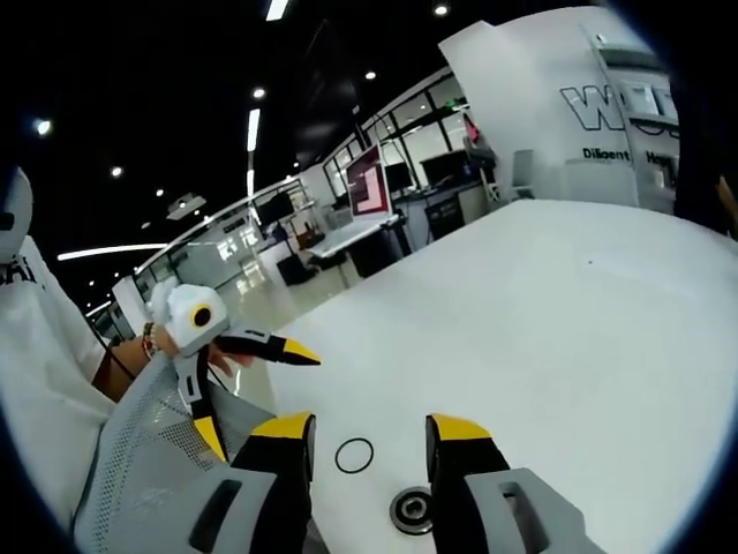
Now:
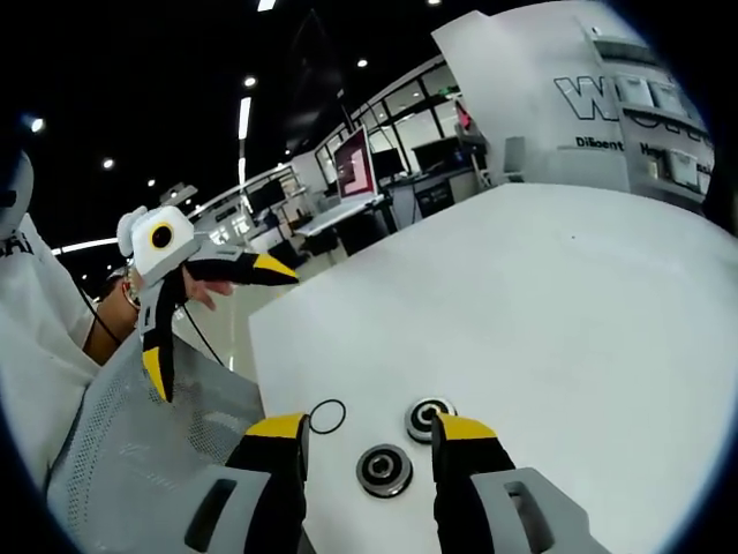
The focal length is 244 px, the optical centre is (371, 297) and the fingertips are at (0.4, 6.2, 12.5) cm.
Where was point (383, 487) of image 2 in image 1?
[416, 527]
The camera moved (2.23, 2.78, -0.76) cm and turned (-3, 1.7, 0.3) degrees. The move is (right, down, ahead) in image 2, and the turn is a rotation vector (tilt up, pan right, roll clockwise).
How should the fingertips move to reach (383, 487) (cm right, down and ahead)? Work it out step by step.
In image 1: (416, 527)
Lens distortion: too large to triangulate
Depth by eye ≈ 13.5 cm
Right of the camera ≈ 0.9 cm
Down from the camera ≈ 13.5 cm
Offset = (right, down, depth) - fingertips = (0.9, 13.5, 13.5) - (0.4, 6.2, 12.5) = (0.5, 7.3, 1.0) cm
Would closing now pinch that exact spot? no
